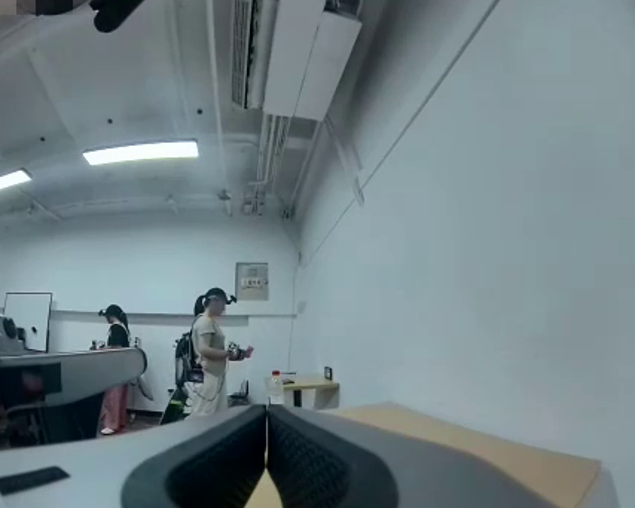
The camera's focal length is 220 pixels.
Straight-line distance, the surface at (x=458, y=327) to the surface at (x=61, y=236): 5.11 m.
From the look of it, the surface at (x=458, y=327) is 0.85 m from the camera.
From the look of it, the surface at (x=400, y=121) is 1.25 m from the camera.
In camera coordinates, the surface at (x=61, y=236) has a depth of 2.35 m.
The estimated depth of the surface at (x=167, y=312) from the camera is 2.57 m.
The surface at (x=156, y=268) lies at a distance from the surface at (x=127, y=260) of about 0.53 m.
The distance separating the surface at (x=400, y=121) and the surface at (x=408, y=326) is roughly 1.13 m.
